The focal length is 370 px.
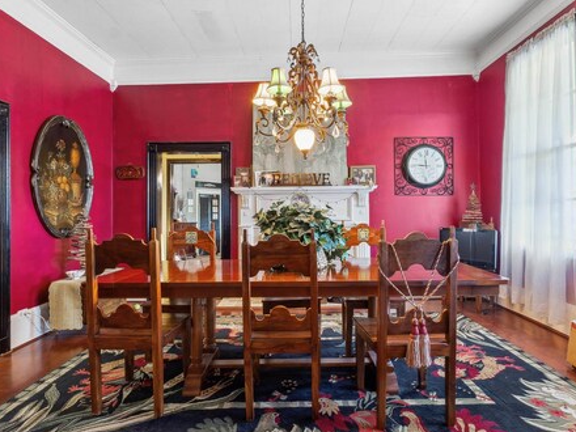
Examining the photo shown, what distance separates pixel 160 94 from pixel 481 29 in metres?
4.15

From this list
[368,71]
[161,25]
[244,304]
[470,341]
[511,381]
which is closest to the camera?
[244,304]

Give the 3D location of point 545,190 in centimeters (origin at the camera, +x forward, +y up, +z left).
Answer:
(347, 25, -248)

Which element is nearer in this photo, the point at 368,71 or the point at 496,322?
the point at 496,322

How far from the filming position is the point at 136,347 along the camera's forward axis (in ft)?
6.61

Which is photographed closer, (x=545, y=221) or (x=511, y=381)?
(x=511, y=381)

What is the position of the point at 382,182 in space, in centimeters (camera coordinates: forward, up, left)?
(501, 46, -131)

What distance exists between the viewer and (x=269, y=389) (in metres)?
2.37

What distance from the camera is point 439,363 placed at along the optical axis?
278 cm

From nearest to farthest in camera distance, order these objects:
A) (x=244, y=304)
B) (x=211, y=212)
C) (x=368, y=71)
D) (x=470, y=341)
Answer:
(x=244, y=304)
(x=470, y=341)
(x=368, y=71)
(x=211, y=212)

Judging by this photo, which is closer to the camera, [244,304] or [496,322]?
[244,304]

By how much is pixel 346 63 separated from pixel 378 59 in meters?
0.44

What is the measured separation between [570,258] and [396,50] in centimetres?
318

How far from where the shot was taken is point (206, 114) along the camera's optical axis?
5119mm

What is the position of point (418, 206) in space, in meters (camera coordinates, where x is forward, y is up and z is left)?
(4.98, 0.14, -1.79)

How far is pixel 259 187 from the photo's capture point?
4.89 m

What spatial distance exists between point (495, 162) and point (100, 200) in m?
5.09

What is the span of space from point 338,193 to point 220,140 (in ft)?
5.86

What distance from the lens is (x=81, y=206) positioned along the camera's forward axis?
4388 millimetres

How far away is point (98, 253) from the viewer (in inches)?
78.1

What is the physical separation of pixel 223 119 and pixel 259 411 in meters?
3.95

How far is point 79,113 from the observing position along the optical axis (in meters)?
4.41

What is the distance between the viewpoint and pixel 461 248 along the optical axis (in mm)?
4380
